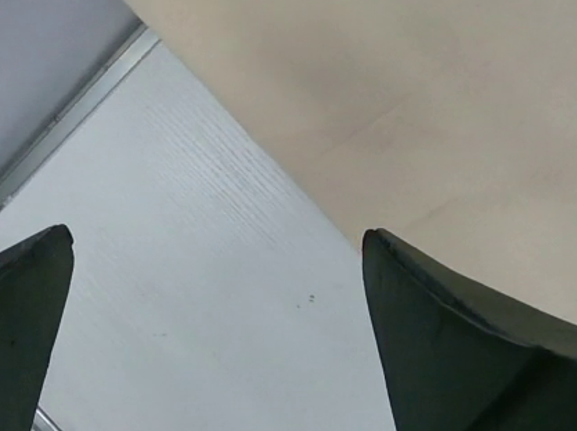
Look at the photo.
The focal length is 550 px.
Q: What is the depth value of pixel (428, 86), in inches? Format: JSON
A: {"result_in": 12.3}
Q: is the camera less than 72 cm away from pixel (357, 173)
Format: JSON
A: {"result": true}
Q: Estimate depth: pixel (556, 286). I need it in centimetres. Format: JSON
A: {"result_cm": 33.6}
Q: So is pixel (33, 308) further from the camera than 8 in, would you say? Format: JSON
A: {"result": false}
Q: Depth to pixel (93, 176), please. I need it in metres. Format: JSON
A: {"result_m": 0.354}
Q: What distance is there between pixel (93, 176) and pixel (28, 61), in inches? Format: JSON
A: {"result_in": 3.6}
